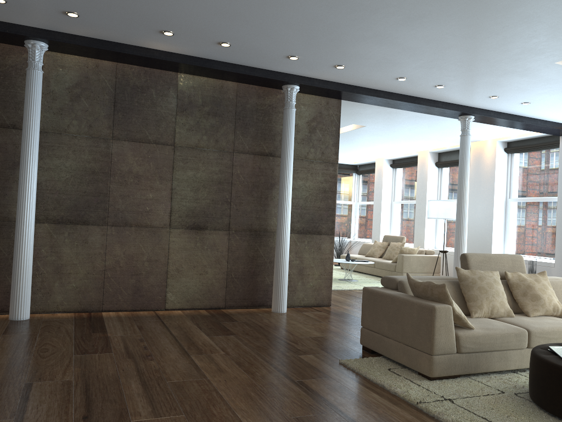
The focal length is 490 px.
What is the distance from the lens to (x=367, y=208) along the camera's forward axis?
14.6 m

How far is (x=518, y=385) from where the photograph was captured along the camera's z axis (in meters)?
3.67

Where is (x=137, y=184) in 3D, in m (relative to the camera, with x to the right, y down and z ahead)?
(-1.70, -0.31, 5.77)

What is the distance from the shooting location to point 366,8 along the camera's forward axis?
13.5 feet

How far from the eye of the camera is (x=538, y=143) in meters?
9.25

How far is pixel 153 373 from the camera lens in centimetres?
356

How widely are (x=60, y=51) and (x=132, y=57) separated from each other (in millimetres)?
781

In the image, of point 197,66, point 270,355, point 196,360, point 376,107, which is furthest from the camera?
point 376,107

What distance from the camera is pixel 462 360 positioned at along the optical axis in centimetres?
377

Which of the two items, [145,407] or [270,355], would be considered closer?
[145,407]

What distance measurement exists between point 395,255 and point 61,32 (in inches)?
321

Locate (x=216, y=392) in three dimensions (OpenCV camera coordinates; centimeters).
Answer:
(-43, 121, 326)

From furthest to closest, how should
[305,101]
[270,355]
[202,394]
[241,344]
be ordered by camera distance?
[305,101] > [241,344] > [270,355] > [202,394]

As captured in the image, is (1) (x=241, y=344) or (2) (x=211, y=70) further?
(2) (x=211, y=70)

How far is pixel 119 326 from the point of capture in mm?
4967

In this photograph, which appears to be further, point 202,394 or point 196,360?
point 196,360

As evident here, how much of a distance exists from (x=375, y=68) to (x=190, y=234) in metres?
2.98

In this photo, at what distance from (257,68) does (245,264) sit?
8.06 feet

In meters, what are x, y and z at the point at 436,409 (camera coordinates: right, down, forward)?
(0.99, 1.26, 3.10)

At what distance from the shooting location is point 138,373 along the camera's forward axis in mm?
3540

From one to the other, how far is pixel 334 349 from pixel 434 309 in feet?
3.92

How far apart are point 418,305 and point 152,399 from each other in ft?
6.84

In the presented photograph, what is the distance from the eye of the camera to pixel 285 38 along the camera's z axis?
16.1 ft
